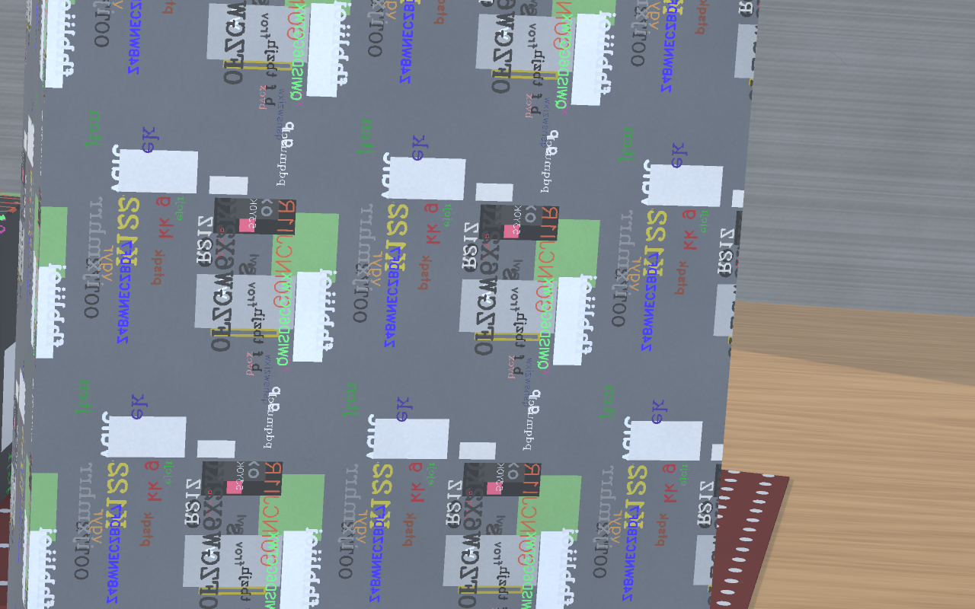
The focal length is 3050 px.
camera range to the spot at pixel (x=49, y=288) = 66 centimetres
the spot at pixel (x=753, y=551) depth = 92 centimetres
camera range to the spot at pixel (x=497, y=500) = 69 centimetres
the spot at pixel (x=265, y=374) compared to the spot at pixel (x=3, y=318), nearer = the spot at pixel (x=265, y=374)
